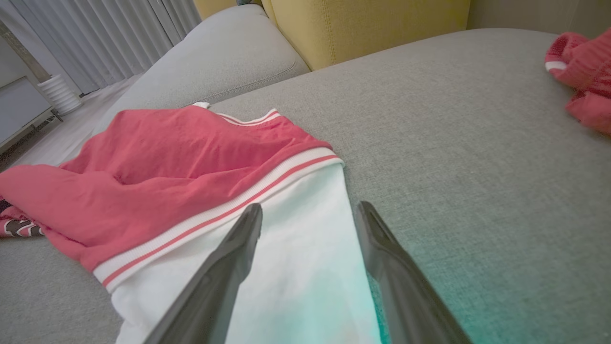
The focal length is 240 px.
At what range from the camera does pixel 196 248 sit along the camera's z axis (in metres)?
0.132

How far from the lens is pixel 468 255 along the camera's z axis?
0.106m

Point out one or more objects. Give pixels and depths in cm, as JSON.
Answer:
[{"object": "yellow backrest", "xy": [363, 24], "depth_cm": 41.0}]

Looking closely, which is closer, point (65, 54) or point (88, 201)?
point (88, 201)

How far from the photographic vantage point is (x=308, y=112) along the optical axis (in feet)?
0.729

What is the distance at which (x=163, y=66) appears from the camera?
0.726 m

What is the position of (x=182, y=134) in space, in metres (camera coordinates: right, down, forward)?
(-0.097, -0.045, 0.184)

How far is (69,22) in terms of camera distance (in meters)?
2.609

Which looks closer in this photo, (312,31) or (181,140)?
(181,140)

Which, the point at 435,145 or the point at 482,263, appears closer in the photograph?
the point at 482,263

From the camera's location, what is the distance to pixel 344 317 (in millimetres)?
97

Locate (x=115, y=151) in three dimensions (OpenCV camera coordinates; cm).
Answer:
(-16.6, -3.5, 20.1)

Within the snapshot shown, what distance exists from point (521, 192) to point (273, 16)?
150.9 cm

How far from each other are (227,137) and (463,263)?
0.533ft

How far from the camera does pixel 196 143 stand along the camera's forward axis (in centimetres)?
17.8

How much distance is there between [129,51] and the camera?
2935 millimetres

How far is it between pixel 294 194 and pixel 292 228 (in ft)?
0.068

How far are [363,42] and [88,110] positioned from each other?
3.115 m
